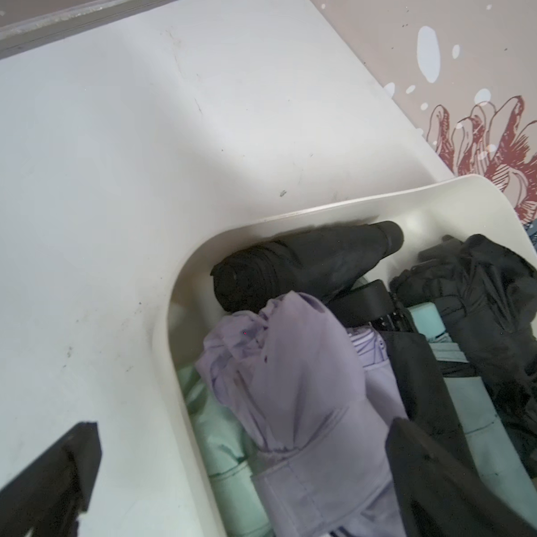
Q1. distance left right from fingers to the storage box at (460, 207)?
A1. right by 23.3cm

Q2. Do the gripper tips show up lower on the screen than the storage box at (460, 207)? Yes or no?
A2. yes

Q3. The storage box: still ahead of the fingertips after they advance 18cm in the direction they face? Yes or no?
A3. yes

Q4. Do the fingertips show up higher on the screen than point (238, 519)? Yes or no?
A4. yes

